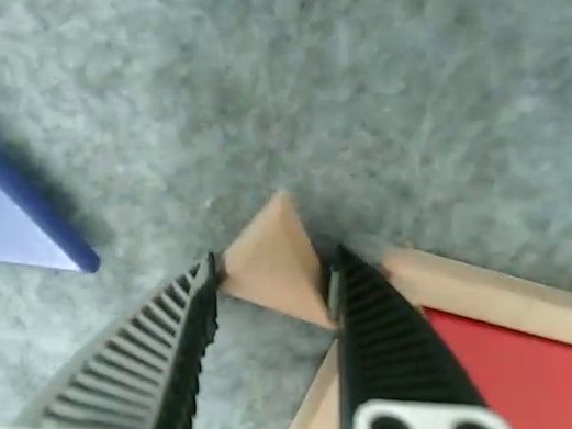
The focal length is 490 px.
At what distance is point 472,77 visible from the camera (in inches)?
4.23

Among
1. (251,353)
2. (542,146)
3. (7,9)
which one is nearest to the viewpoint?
(7,9)

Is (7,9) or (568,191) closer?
(7,9)

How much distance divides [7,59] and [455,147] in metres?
0.097

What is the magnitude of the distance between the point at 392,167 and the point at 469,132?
1.8 centimetres

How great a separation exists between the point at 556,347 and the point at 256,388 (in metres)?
0.081

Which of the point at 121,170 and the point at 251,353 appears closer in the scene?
the point at 121,170

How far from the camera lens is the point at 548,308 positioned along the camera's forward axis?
126 millimetres

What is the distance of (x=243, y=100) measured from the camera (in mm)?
106

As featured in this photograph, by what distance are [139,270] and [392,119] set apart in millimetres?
71

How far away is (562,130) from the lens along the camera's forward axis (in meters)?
0.114

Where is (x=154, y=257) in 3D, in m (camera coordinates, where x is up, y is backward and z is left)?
(-0.011, -0.122, 0.033)

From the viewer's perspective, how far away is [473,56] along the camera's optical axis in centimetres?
10.5

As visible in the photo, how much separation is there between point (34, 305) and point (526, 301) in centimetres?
12.4

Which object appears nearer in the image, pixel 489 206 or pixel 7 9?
pixel 7 9

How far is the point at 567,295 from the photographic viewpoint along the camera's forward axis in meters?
0.132

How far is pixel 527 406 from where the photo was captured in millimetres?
143

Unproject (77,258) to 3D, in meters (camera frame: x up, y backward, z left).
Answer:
(-0.010, -0.110, 0.047)

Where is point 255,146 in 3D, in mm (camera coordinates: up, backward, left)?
(15, -111, 7)

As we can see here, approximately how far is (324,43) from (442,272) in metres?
0.061

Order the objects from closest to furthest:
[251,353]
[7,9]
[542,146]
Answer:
[7,9] < [542,146] < [251,353]

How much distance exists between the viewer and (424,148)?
114 mm

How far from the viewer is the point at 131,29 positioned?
0.320 feet
